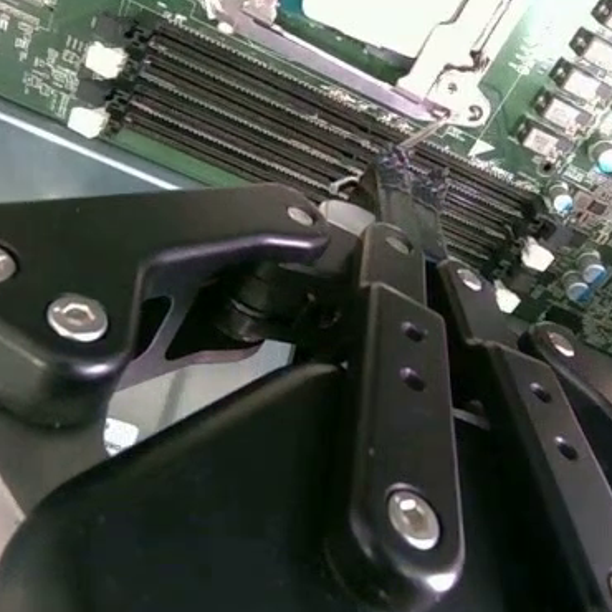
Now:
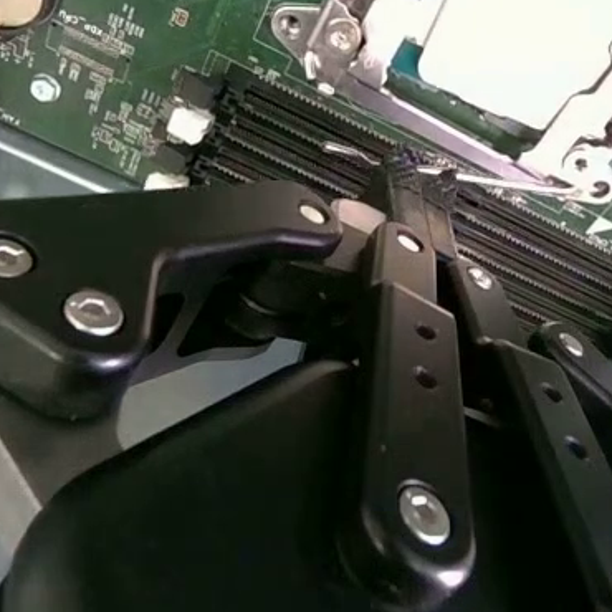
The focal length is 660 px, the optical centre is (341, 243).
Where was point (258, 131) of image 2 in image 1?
[169, 69]
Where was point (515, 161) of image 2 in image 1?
[394, 87]
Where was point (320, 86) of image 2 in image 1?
[220, 26]
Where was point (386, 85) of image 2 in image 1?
[276, 22]
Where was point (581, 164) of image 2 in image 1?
[452, 89]
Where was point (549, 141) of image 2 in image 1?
[421, 67]
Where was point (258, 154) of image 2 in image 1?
[172, 92]
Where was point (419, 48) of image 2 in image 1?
out of view
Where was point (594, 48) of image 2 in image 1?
out of view
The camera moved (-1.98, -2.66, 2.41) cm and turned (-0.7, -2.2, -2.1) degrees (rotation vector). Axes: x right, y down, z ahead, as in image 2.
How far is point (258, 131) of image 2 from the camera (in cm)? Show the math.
In image 1: (169, 69)
Lens distortion: small
Without the rotation = (169, 69) rotated by (0.7, 2.2, 2.1) degrees = (202, 56)
Shift in y = 56 - 131 = -75 px
Pixels from centre = 56 - 243 = -187 px
Depth = (focal length * move down - pixels from centre * move ahead) / shift = (660 * (-2.66) - (-187) * 2.41) / (-75) = (-1755.6 - (-450.67)) / (-75) = -1304.93 / (-75) = 17.4 cm
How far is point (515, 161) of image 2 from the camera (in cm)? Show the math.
In image 1: (394, 87)
Lens distortion: small
Without the rotation = (394, 87) rotated by (0.7, 2.2, 2.1) degrees = (426, 80)
Shift in x = 426 - 515 = -89 px
Pixels from centre = 426 - 341 = 85 px
Depth = (focal length * move right - pixels from centre * move ahead) / shift = (660 * (-1.98) - 85 * 2.41) / (-89) = (-1306.8 - 204.85) / (-89) = -1511.65 / (-89) = 17.0 cm
